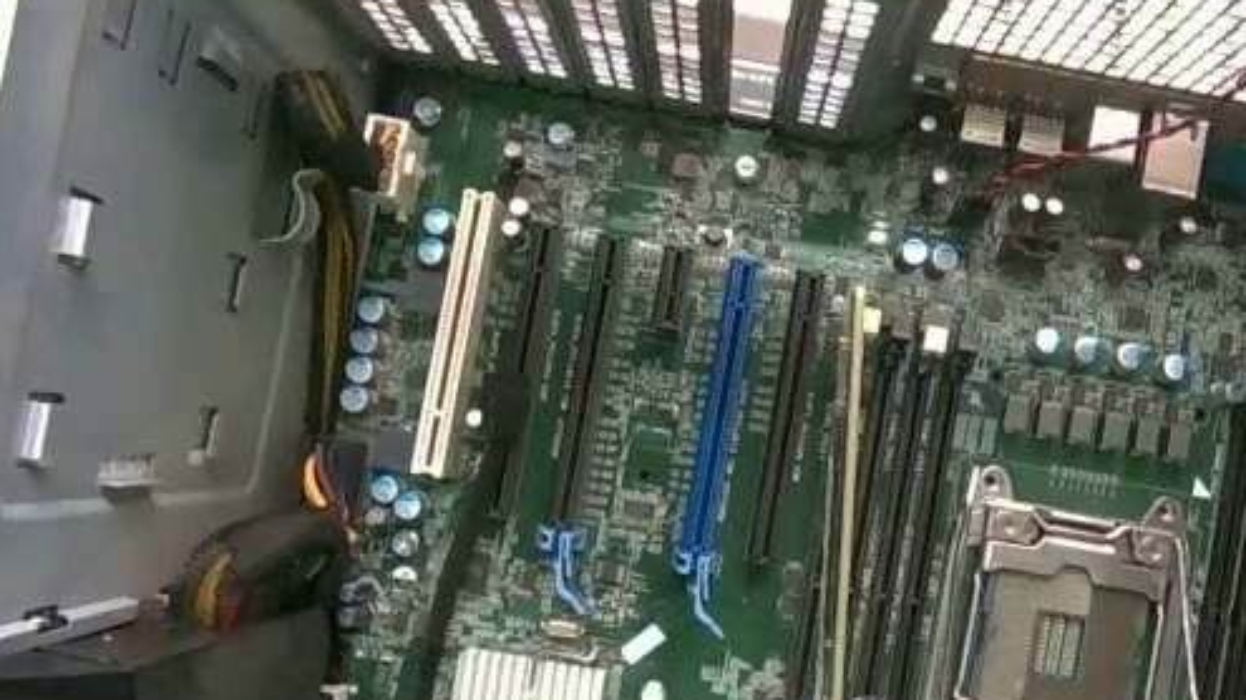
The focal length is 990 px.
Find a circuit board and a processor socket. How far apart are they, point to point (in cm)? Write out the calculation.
Circuit board: at (597, 603), depth ≈ 30.6 cm
Processor socket: at (1060, 603), depth ≈ 30.8 cm
Offset in the image plane ≈ 14.4 cm
Depth offset = 30.8 - 30.6 = 0.2 cm
Distance = sqrt(offset in the image plane^2 + depth offset^2) = sqrt(14.4^2 + 0.2^2) = 14.4 cm
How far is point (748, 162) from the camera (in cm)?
31.1
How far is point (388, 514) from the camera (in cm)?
30.0
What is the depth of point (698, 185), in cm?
31.2
